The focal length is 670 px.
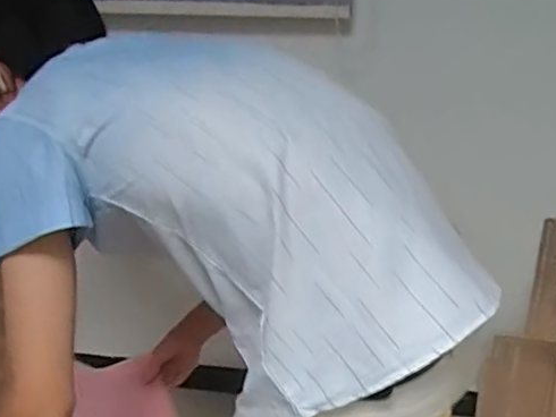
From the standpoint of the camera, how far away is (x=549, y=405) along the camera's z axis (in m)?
1.699

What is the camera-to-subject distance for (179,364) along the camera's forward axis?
4.022 ft

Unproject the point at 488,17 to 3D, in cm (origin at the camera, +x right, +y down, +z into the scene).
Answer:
(59.3, -53.8, 187.7)

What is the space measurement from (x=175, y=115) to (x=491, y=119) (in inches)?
66.41

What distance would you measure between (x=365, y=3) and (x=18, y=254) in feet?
4.283

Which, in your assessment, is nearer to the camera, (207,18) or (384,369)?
(384,369)

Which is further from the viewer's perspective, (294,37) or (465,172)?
(465,172)

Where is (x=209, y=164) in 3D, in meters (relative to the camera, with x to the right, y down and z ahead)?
(-0.071, -0.045, 0.702)

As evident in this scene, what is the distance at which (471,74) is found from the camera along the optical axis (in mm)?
2013

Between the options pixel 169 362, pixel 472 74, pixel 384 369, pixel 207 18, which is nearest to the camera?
pixel 384 369

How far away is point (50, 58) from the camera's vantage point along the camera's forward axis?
32.08 inches

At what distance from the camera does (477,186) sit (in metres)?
2.329

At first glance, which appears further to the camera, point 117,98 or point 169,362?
point 169,362

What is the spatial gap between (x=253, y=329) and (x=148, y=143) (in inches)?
8.93

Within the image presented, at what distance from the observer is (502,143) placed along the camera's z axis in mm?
2206

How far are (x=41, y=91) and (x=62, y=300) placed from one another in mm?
231

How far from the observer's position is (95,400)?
121.7 cm

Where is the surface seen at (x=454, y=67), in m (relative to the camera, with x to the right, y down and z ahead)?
(0.524, -0.419, 1.976)

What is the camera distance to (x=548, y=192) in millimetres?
2325

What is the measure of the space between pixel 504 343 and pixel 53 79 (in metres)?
1.327

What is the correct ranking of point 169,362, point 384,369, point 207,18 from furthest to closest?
point 207,18, point 169,362, point 384,369

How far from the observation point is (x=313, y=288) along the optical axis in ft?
2.104

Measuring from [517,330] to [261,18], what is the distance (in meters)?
0.985
